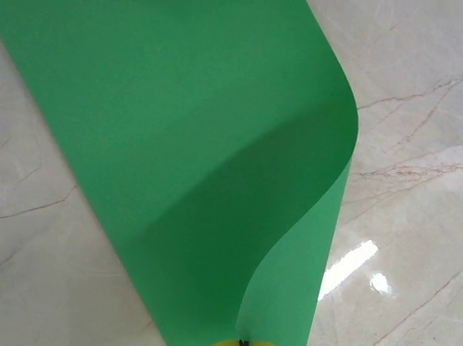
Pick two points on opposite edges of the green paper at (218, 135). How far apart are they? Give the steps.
Physical size ≈ 10.1 cm
Endpoints: (91, 204), (341, 70)
Size in the image = √((341 - 91)² + (204 - 70)²) = 284 px
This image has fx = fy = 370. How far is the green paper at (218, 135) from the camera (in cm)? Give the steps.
Depth = focal length × physical size / size in the image = 370 × 10.1 / 284 = 13.2 cm
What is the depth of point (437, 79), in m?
0.149
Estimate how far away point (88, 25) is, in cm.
11.3
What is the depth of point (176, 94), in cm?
12.2
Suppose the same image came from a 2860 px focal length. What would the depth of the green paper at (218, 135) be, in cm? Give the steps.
Depth = focal length × physical size / size in the image = 2860 × 10.1 / 284 = 101.7 cm
